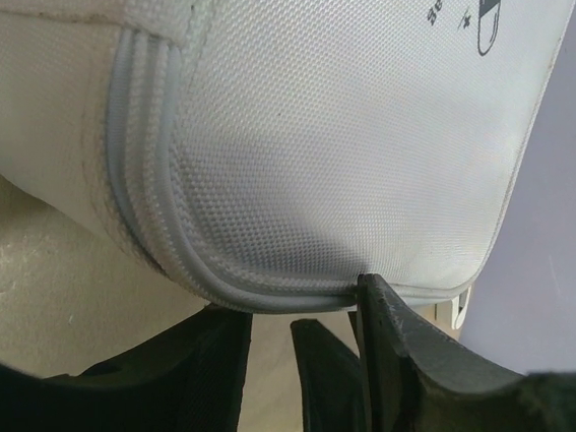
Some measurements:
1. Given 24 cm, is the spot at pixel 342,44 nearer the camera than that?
yes
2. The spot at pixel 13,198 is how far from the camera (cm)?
15.0 cm
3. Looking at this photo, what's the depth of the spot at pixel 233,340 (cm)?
10.6 cm
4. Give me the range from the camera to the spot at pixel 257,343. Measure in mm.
272 mm
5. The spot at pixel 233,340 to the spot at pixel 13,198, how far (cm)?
9.4 cm
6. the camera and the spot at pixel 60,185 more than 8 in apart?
no
